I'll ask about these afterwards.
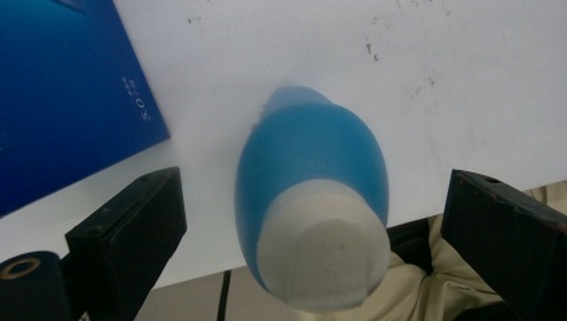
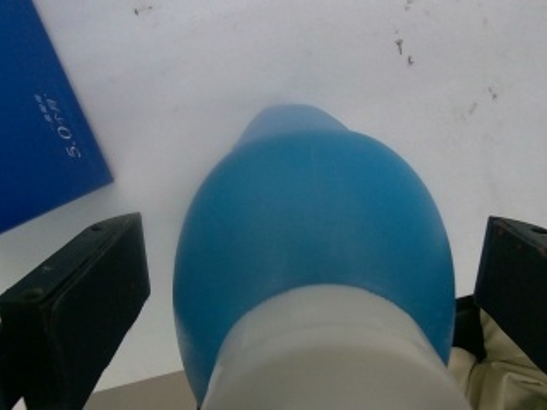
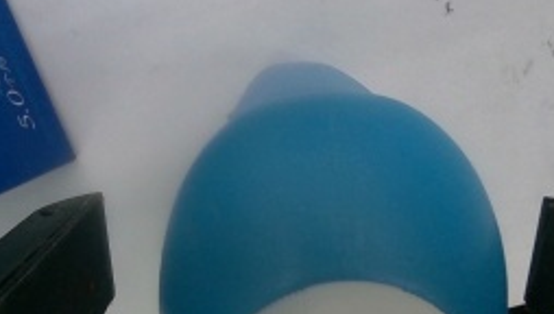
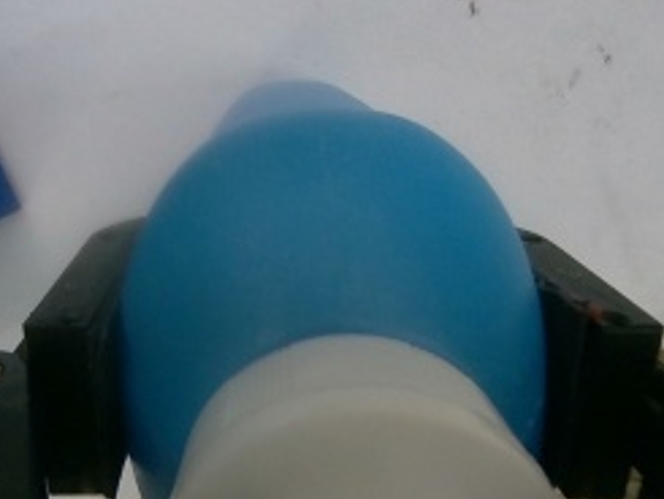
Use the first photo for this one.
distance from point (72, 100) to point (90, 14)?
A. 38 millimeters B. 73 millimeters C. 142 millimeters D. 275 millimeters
B. 73 millimeters
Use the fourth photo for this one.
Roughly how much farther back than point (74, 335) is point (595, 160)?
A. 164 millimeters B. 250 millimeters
A. 164 millimeters
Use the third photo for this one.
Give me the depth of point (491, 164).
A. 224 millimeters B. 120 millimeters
A. 224 millimeters
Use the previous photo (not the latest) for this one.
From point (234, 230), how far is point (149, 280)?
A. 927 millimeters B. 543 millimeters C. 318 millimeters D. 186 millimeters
D. 186 millimeters
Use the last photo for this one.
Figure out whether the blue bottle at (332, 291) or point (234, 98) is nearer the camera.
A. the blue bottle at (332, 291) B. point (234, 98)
A. the blue bottle at (332, 291)
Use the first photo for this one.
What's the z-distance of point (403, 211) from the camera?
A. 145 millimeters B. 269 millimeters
B. 269 millimeters
